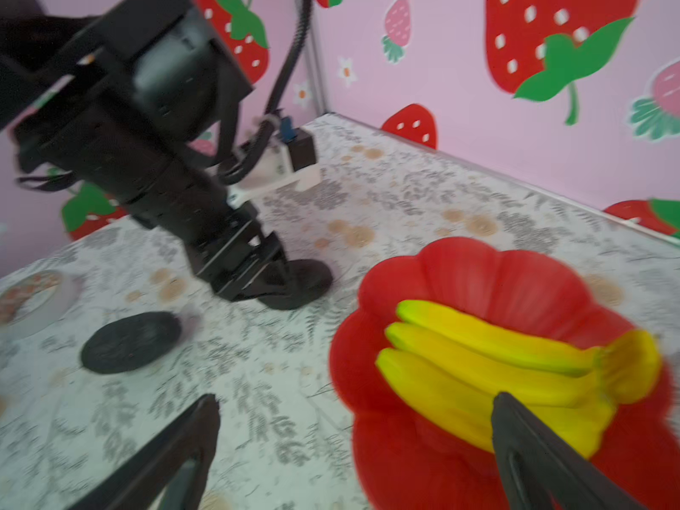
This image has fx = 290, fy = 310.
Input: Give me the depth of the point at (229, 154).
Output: 0.195 m.
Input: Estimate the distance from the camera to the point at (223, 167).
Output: 0.204 m.
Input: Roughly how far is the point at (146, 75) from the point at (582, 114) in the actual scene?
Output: 0.475 m.
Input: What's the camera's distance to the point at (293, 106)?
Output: 0.724 m.
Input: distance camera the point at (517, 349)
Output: 0.234 m.
